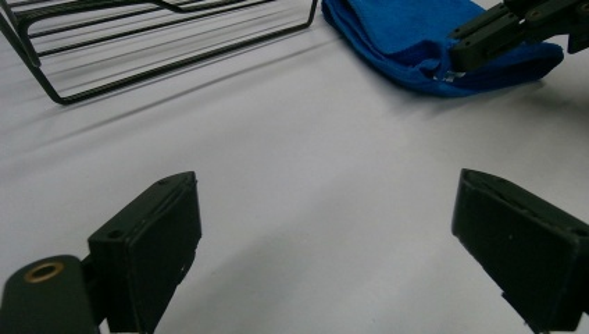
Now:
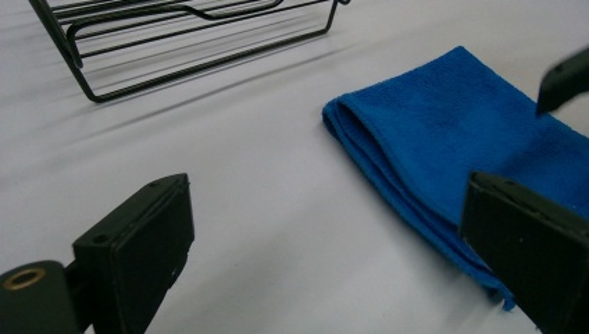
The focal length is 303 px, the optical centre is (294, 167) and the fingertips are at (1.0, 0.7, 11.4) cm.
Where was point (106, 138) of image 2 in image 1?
[73, 142]
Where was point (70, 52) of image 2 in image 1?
[23, 47]
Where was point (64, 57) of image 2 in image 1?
[19, 54]
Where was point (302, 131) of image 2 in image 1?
[287, 128]
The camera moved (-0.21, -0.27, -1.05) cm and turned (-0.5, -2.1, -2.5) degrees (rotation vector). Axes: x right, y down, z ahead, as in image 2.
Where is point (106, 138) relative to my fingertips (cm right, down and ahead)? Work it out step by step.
Same point in image 1: (73, 142)
Lens distortion: small
Without the rotation = (73, 142) rotated by (0.5, 2.1, 2.5) degrees = (91, 131)
Disparity in x = 91 - 106 = -15 px
Pixels from centre = 91 - 294 = -203 px
Depth = (focal length * move right - pixels from centre * move ahead) / disparity = (303 * (-0.21) - (-203) * (-1.05)) / (-15) = (-63.63 - 213.15) / (-15) = -276.78 / (-15) = 18.5 cm
Right of the camera = (x - centre x) * depth / focal length = (106 - 294) * 18.5 / 303 = -11.5 cm
Down from the camera = (y - centre y) * depth / focal length = (138 - 167) * 18.5 / 303 = -1.8 cm
Offset = (right, down, depth) - fingertips = (-11.5, -1.8, 18.5) - (1.0, 0.7, 11.4) = (-12.5, -2.5, 7.1) cm
Would closing now pinch that exact spot? no
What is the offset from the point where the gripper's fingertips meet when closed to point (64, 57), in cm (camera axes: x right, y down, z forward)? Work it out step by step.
Same point in image 1: (19, 54)
Lens distortion: small
Without the rotation = (19, 54) rotated by (0.5, 2.1, 2.5) degrees = (43, 43)
Disparity in x = 43 - 64 = -21 px
Pixels from centre = 43 - 294 = -251 px
Depth = (focal length * move right - pixels from centre * move ahead) / disparity = (303 * (-0.21) - (-251) * (-1.05)) / (-21) = (-63.63 - 263.55) / (-21) = -327.18 / (-21) = 15.6 cm
Right of the camera ≈ -12.0 cm
Down from the camera ≈ -5.7 cm
Offset = (right, down, depth) - fingertips = (-12.0, -5.7, 15.6) - (1.0, 0.7, 11.4) = (-13.0, -6.4, 4.2) cm
Would closing now pinch that exact spot? no
